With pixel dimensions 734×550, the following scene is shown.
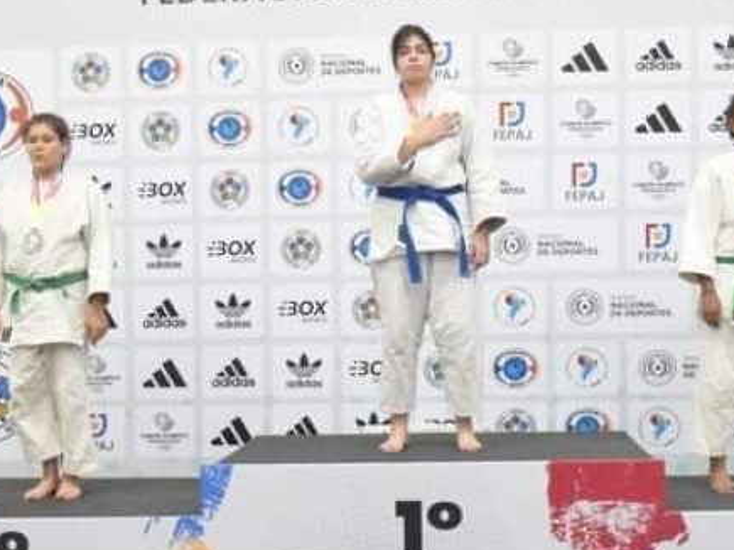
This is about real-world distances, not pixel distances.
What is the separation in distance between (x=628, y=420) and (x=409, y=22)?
2.04m

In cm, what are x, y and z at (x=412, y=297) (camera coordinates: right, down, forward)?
(16, 8, 361)

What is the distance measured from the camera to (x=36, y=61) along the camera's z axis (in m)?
4.70

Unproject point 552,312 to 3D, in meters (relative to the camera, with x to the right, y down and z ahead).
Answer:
(0.83, 0.17, 4.51)

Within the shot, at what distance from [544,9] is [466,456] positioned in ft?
6.83

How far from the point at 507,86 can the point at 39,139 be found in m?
2.01

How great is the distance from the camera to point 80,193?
3.67 m

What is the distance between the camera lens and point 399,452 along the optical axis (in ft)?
11.7

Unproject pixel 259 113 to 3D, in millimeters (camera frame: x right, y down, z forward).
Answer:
(-491, -736, 4609)

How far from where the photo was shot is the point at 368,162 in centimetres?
349

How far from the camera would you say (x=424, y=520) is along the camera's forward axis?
133 inches

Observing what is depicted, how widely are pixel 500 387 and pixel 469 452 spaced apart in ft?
3.60

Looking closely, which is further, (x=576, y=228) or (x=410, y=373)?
(x=576, y=228)

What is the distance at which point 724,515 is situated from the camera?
332 centimetres

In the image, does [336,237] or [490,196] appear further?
[336,237]

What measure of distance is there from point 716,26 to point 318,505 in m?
2.68

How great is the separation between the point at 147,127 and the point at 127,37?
419 mm

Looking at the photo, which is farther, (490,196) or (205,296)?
(205,296)

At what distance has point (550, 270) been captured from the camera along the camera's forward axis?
450cm

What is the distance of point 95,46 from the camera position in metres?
4.66

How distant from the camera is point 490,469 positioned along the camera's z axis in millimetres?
3348
